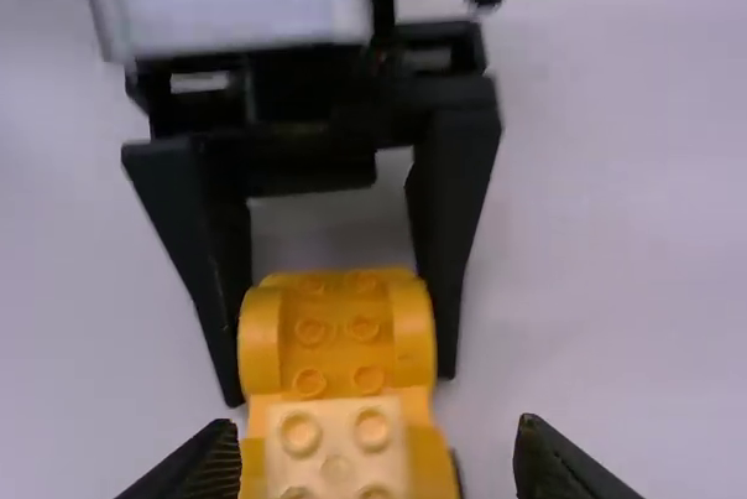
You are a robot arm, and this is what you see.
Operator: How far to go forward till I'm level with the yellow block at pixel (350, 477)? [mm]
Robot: 8
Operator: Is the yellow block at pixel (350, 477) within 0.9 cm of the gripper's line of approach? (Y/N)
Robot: N
